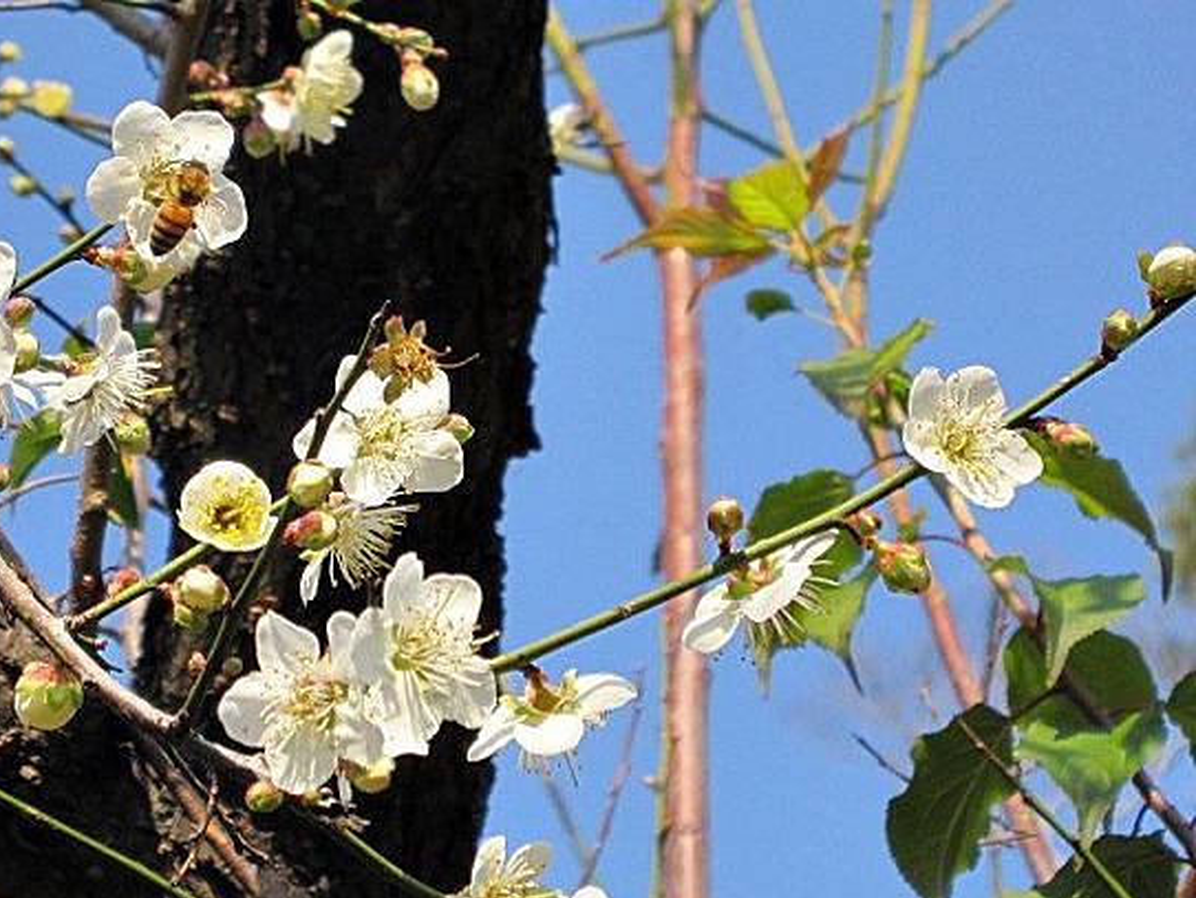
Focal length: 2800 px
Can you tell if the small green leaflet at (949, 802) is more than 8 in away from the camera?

yes

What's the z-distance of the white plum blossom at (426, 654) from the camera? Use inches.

14.2 in

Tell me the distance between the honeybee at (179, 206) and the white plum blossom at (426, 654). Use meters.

0.072 m

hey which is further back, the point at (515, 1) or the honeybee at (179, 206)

the point at (515, 1)

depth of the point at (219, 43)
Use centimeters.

54.3 cm

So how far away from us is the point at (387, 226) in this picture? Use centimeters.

55.0 cm

